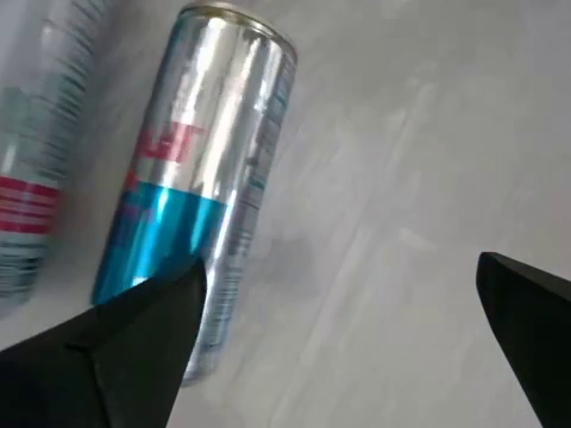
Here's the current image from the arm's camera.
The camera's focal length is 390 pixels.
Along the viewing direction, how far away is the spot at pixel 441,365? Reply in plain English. About 20.9 cm.
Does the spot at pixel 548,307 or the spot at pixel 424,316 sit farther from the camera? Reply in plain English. The spot at pixel 424,316, I'd say.
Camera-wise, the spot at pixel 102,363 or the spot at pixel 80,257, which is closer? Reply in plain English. The spot at pixel 102,363 is closer.
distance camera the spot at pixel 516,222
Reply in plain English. That's 22.4 cm.
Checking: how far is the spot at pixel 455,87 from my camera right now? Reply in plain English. 21.9 cm, roughly.
